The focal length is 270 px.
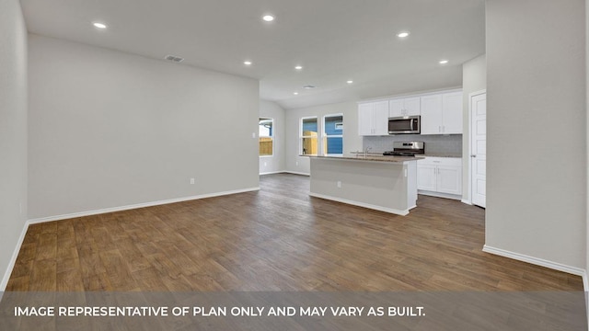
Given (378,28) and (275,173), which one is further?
(275,173)

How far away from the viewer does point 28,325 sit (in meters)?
1.66

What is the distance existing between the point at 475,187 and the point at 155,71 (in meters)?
6.16

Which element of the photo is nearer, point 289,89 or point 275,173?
point 289,89

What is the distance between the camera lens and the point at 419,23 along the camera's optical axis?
340cm

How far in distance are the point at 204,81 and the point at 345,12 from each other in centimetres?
341

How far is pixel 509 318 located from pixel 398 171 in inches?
107

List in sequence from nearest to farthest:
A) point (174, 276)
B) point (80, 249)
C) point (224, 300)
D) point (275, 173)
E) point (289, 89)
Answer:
point (224, 300), point (174, 276), point (80, 249), point (289, 89), point (275, 173)

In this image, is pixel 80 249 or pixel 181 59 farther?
pixel 181 59

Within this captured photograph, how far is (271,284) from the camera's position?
215 cm

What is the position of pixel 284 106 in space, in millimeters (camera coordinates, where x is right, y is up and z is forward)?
(-359, 2205, 9977)

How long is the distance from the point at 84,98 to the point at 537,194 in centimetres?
589

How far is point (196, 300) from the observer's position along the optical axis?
192 centimetres

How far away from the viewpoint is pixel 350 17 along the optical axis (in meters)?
3.26

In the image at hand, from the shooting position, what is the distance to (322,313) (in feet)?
5.85

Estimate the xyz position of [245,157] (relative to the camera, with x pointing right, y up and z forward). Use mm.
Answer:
(-1159, 184, 6320)

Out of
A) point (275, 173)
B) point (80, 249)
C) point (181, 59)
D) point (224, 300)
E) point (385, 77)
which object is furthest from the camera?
point (275, 173)

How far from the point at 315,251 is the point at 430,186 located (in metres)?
4.20

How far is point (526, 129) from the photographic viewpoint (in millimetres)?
2512

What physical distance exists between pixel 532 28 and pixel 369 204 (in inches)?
121

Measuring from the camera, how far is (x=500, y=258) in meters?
2.63

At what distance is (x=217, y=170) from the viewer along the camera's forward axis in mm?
5840

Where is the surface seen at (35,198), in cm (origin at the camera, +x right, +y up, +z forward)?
(-368, -46, 381)
